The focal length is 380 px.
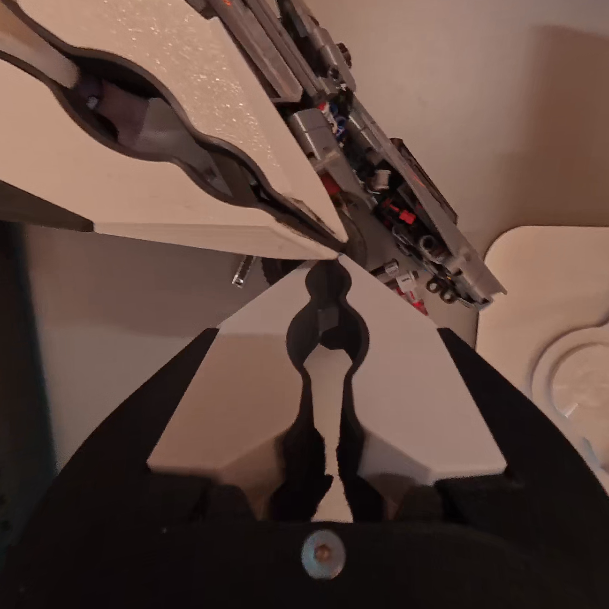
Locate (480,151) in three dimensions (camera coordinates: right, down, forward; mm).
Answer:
(123, -106, 248)

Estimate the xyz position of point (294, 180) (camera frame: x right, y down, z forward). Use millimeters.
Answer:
(-2, -34, 102)

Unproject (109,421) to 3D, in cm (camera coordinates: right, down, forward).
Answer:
(-3.6, 2.2, 7.5)

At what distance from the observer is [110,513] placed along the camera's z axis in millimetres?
61

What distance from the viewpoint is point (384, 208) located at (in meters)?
0.177

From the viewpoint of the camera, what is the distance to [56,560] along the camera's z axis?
0.056 metres

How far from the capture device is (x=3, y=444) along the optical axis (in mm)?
295

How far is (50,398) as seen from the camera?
1.022ft

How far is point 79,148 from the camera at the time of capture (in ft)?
0.300

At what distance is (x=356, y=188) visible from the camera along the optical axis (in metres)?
0.155

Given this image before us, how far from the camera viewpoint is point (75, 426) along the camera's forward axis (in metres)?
0.316

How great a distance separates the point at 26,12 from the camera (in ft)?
0.277
